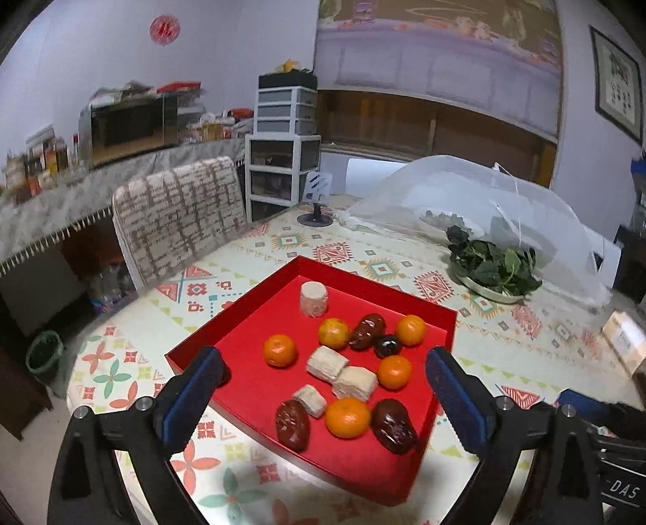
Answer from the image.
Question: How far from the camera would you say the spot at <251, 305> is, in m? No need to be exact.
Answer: 0.30 m

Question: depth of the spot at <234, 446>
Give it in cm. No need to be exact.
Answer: 16 cm

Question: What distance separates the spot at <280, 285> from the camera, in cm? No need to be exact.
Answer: 34 cm

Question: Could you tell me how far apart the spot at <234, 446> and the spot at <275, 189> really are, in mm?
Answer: 1504 mm

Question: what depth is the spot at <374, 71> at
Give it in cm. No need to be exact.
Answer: 119 cm

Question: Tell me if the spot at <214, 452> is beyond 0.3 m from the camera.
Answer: no

